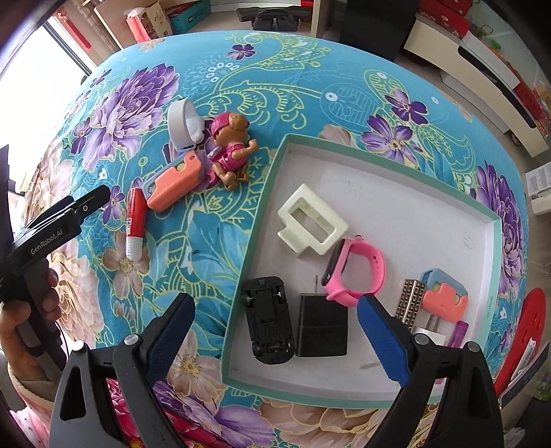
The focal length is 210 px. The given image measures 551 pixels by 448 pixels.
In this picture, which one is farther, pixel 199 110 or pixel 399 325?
pixel 199 110

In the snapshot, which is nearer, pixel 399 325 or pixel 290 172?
pixel 399 325

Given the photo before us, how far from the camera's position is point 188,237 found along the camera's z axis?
197 mm

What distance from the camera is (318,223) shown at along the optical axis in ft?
0.56

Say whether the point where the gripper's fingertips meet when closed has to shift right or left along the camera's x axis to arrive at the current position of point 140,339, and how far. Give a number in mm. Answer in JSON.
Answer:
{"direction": "left", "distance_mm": 55}

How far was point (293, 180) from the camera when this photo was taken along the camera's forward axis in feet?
0.65

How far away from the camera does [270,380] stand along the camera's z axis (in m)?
0.17

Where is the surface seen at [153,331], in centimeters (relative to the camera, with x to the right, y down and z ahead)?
(-5.1, 4.0, 7.3)

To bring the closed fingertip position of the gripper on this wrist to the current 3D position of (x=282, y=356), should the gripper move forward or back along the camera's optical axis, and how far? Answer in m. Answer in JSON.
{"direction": "forward", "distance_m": 0.025}

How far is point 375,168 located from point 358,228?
64mm

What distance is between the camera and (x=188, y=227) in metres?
0.20

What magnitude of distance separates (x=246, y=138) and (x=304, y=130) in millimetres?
64

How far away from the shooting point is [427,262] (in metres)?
0.18

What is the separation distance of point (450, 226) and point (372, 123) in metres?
0.15

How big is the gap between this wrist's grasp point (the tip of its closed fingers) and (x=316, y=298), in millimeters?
43

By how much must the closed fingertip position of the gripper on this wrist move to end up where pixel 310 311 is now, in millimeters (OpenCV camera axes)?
(27, 21, 25)

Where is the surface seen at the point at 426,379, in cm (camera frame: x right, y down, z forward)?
(5.1, 4.8, 4.4)

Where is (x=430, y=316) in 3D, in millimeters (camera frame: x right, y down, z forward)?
(160, 81, 163)

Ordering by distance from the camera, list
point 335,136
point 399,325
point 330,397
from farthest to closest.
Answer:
point 335,136, point 330,397, point 399,325

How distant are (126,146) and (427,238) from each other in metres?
0.39

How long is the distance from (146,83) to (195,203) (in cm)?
25.7

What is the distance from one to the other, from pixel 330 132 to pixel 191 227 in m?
0.18

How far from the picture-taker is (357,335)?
0.569 feet

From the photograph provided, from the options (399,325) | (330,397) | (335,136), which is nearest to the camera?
(399,325)

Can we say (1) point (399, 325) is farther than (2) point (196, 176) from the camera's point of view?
No

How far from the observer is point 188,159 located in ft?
0.62

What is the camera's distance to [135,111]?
8.87 inches
